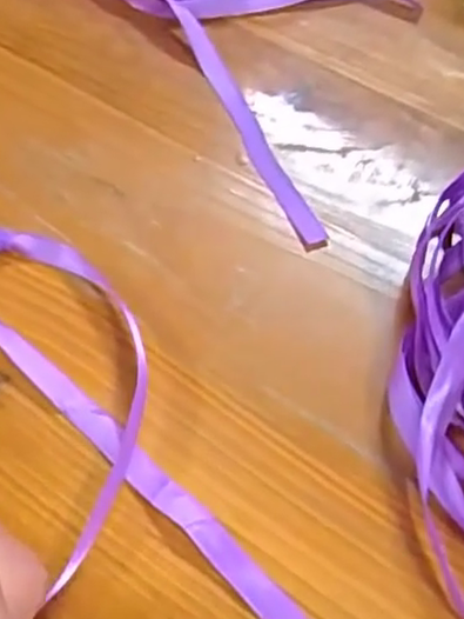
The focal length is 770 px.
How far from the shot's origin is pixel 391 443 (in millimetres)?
251

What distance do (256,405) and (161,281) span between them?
0.061 m

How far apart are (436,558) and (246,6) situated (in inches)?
10.64

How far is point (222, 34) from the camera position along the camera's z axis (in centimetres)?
36.3

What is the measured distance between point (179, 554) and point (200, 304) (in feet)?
0.292

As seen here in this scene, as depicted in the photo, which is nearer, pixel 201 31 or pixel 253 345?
pixel 253 345

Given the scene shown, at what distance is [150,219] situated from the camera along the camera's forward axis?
0.301 metres

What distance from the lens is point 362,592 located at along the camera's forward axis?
0.227 meters

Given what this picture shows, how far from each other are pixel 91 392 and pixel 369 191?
147mm

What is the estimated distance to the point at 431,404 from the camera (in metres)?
0.239

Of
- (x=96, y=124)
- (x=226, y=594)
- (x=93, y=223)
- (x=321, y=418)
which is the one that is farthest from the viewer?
(x=96, y=124)

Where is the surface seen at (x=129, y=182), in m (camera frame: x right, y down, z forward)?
(-0.042, -0.052, 0.313)

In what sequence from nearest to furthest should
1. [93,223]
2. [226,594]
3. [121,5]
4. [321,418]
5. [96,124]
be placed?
[226,594] → [321,418] → [93,223] → [96,124] → [121,5]

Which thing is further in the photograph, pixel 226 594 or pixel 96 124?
pixel 96 124

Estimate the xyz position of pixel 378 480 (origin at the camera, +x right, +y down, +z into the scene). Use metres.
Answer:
(0.047, 0.055, 0.246)

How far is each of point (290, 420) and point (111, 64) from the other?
0.193m

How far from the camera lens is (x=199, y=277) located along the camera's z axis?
11.26 inches

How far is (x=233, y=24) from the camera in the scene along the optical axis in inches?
14.47

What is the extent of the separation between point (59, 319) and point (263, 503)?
97mm

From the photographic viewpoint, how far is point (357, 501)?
242mm

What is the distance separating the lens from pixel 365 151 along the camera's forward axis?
0.328 metres

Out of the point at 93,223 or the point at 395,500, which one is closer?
the point at 395,500

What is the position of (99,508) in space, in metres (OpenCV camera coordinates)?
(-0.041, 0.061, 0.237)
